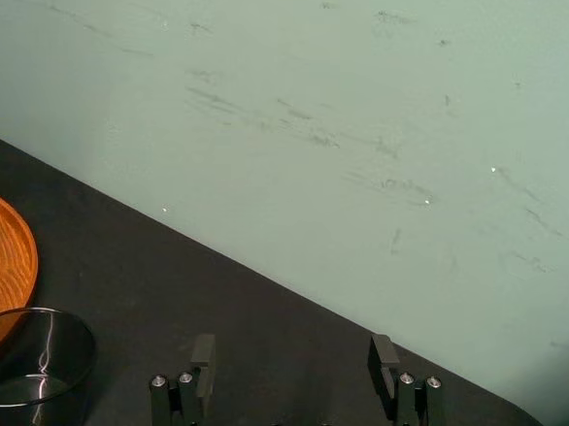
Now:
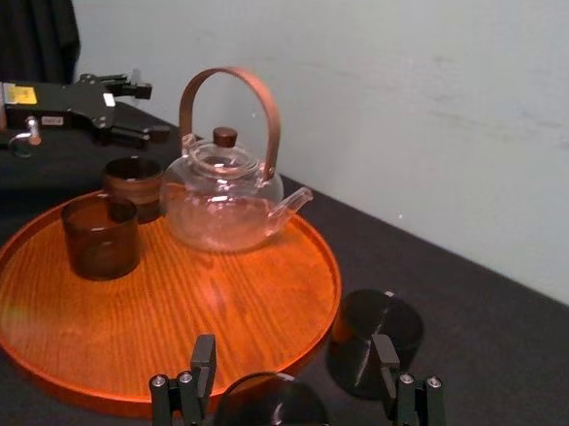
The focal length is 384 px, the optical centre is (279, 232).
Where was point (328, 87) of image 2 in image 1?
[73, 41]
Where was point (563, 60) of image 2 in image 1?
[310, 48]
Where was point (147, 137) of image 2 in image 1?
out of view
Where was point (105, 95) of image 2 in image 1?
out of view
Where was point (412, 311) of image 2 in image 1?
[91, 334]
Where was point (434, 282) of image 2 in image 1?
[179, 288]
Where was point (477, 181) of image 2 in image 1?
[238, 173]
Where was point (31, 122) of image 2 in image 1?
out of view
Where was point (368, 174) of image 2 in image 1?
[126, 156]
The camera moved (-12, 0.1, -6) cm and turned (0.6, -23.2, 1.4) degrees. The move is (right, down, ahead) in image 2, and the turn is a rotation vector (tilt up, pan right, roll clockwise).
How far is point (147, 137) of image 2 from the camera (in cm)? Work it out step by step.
In image 1: out of view, so can't triangulate
Depth by eye ≈ 39.6 cm
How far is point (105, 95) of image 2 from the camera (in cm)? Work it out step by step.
In image 1: out of view, so can't triangulate
Depth by eye ≈ 40.5 cm
